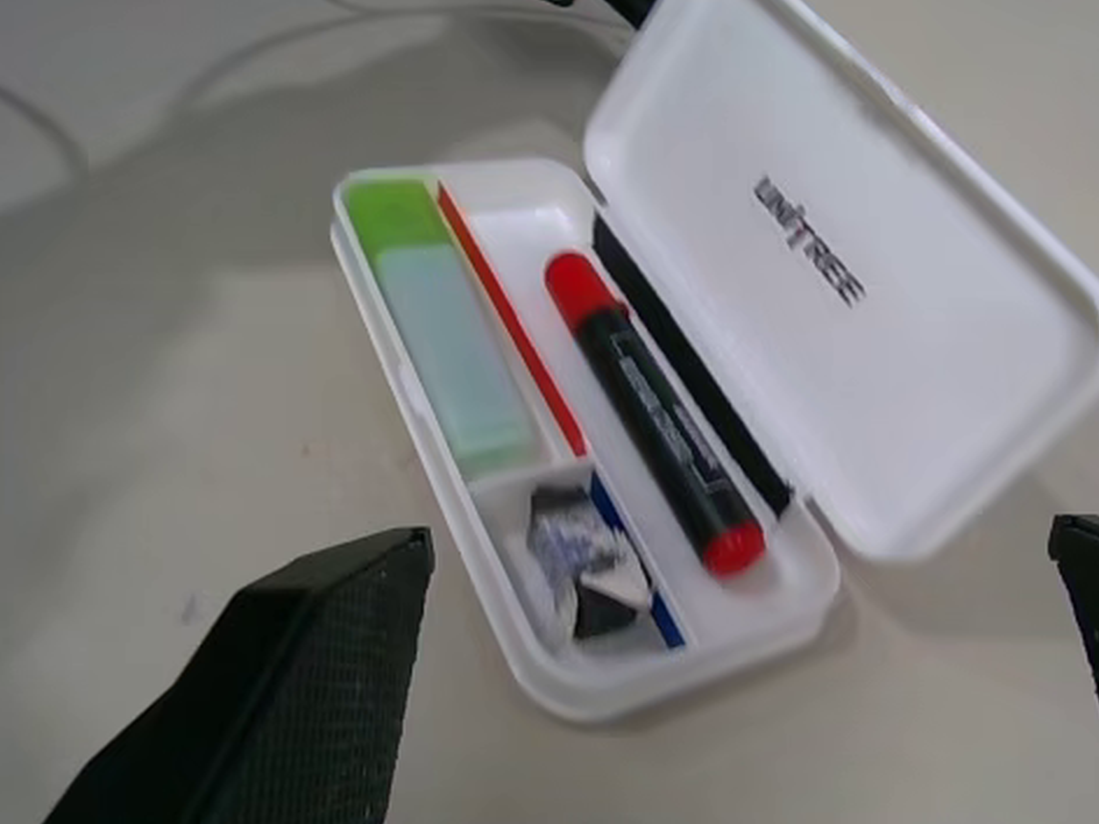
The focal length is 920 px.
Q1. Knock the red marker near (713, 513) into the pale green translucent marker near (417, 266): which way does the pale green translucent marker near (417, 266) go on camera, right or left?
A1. left

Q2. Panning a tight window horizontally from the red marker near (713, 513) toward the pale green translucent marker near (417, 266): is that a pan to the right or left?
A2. left

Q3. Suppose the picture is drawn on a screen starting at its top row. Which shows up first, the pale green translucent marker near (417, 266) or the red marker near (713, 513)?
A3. the pale green translucent marker

